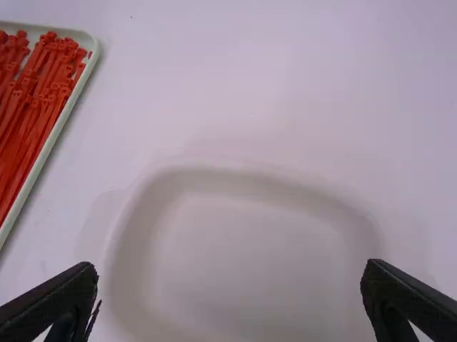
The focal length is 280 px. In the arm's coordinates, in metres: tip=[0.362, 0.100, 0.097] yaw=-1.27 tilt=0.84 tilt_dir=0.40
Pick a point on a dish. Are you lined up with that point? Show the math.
Dish: pixel (243, 171)
Where the gripper would land if lowered straight down: (252, 281)
Offset right in the picture ≈ -0.001 m
Offset up in the picture ≈ 0.077 m
Picture right, in the arm's axes = (cos(yaw), sin(yaw)) = (cos(-1.27), sin(-1.27)) = (0.296, -0.955)
Picture up, in the arm's axes = (-sin(yaw), cos(yaw)) = (0.955, 0.296)
Move = offset right · picture right + offset up · picture up = -0.001 · (0.296, -0.955) + 0.077 · (0.955, 0.296) = (0.073, 0.024) m
Target = tip + move = (0.362, 0.100) + (0.073, 0.024) = (0.435, 0.124) m
Distance to move = √(0.073² + 0.024²) = 0.077 m
Lined up (within 0.02 m)? 0.077 ≥ 0.02, so no
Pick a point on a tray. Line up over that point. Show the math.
Tray: pixel (63, 120)
Where the gripper would land if lowered straight down: (252, 281)
Offset right in the picture ≈ -0.183 m
Offset up in the picture ≈ 0.153 m
Picture right, in the arm's axes = (cos(yaw), sin(yaw)) = (cos(-1.27), sin(-1.27)) = (0.296, -0.955)
Picture up, in the arm's axes = (-sin(yaw), cos(yaw)) = (0.955, 0.296)
Move = offset right · picture right + offset up · picture up = -0.183 · (0.296, -0.955) + 0.153 · (0.955, 0.296) = (0.092, 0.220) m
Target = tip + move = (0.362, 0.100) + (0.092, 0.220) = (0.454, 0.320) m
Distance to move = √(0.092² + 0.220²) = 0.238 m
Already lined up (within 0.02 m)? 0.238 ≥ 0.02, so no
